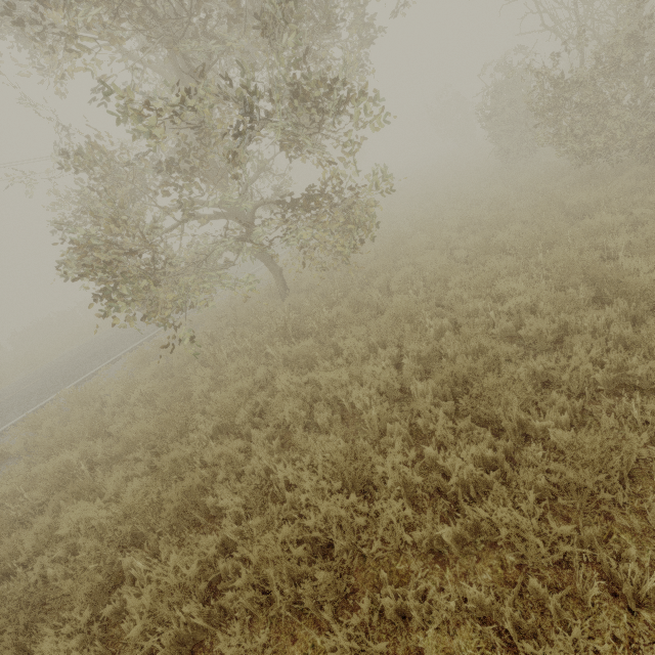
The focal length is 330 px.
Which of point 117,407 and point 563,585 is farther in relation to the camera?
point 117,407

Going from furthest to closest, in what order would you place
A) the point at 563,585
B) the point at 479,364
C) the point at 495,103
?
the point at 495,103 > the point at 479,364 > the point at 563,585

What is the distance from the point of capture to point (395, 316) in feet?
21.4

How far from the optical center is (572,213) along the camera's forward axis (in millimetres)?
8695

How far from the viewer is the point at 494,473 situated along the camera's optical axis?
3264 mm

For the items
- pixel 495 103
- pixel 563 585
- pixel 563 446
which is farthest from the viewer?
pixel 495 103

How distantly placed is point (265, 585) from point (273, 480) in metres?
1.13

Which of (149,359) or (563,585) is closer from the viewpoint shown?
(563,585)

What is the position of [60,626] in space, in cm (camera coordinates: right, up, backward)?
(-291, -327, -357)

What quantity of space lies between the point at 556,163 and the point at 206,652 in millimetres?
15950

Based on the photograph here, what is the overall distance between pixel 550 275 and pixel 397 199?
16.3 m

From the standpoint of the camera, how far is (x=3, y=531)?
5.04 m

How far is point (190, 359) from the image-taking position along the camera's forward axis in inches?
357

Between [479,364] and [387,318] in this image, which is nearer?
[479,364]

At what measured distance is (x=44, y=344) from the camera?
68.5 ft

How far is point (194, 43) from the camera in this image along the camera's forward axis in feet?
19.5

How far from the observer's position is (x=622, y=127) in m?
8.46

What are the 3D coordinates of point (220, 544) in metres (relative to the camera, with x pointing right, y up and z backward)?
(-1.24, -2.52, -3.80)

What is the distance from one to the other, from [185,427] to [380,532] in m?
4.74

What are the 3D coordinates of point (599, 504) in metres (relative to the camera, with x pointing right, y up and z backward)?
(2.30, -1.49, -2.77)
